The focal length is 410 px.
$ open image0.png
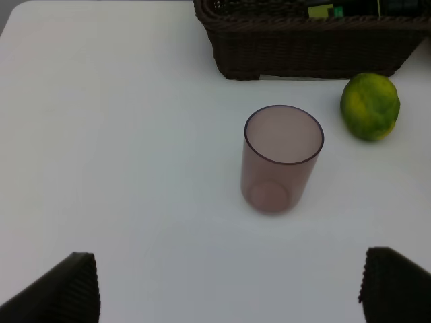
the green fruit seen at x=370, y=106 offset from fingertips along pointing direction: 31.6 cm.
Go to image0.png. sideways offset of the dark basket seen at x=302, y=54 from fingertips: Right: 9.8 cm.
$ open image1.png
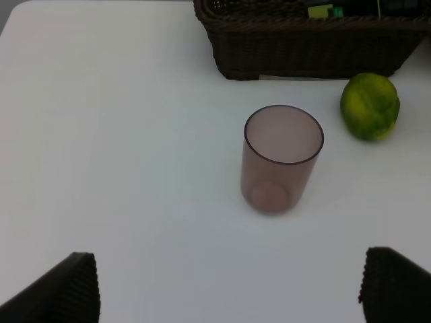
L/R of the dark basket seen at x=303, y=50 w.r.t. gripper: Right.
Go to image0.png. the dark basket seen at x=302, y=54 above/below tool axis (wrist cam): Up: 0.4 cm.
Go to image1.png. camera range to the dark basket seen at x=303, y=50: 47.9 cm.
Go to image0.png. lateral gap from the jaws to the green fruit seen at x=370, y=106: Right: 15.7 cm.
